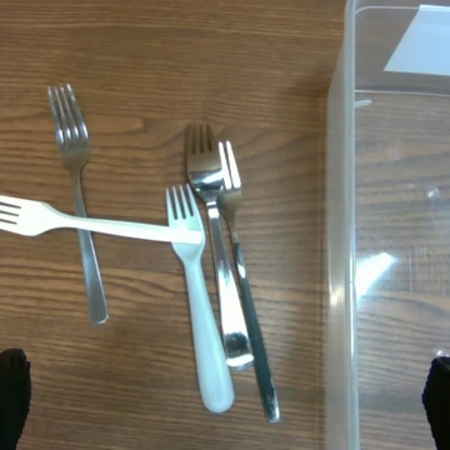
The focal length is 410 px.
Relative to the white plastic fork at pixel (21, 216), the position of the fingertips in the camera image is lower.
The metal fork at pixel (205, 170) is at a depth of 12.1 in.
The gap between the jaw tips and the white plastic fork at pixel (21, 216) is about 10.4 in.
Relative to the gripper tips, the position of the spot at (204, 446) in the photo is lower.
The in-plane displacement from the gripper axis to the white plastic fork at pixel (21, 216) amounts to 6.2 in to the left and 2.2 in down.
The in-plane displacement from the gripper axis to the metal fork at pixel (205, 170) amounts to 0.7 in to the left and 1.0 in down.
